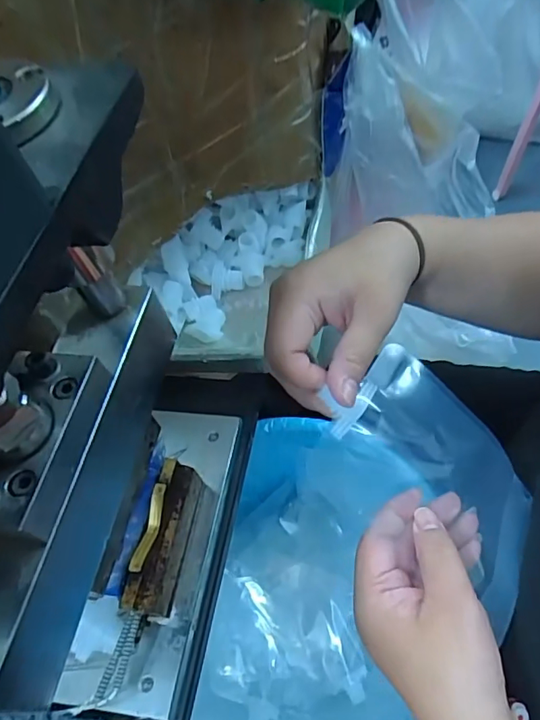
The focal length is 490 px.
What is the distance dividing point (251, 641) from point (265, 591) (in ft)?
0.202

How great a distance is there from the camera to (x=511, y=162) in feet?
4.296

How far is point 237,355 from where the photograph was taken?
41.0 centimetres

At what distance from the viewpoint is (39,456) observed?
215 millimetres

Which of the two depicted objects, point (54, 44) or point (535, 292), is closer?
point (54, 44)

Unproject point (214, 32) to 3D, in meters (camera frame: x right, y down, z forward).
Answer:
(-0.032, -0.213, 0.352)

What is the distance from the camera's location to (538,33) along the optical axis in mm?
1246

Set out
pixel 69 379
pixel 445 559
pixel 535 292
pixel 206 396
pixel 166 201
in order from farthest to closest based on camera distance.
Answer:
pixel 206 396, pixel 166 201, pixel 535 292, pixel 445 559, pixel 69 379

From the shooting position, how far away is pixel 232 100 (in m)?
0.395

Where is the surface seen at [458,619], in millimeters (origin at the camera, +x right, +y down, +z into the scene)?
(104, 143, 249)

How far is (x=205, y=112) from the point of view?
387 mm

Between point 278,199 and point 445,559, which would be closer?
point 445,559

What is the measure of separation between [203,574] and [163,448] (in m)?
0.111

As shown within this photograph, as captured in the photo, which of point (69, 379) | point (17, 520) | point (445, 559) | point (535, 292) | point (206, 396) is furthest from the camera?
point (206, 396)

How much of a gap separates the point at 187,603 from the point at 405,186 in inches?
17.47

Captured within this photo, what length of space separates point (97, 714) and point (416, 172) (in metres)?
0.539

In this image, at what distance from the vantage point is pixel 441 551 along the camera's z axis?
0.896ft

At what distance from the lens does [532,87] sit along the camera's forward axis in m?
1.328

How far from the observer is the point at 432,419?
0.349 metres

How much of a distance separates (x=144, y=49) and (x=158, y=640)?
38.5 centimetres

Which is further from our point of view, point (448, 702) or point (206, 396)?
point (206, 396)

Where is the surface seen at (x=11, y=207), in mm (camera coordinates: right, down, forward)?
(-72, -42, 154)

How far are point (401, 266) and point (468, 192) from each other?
1.434 ft
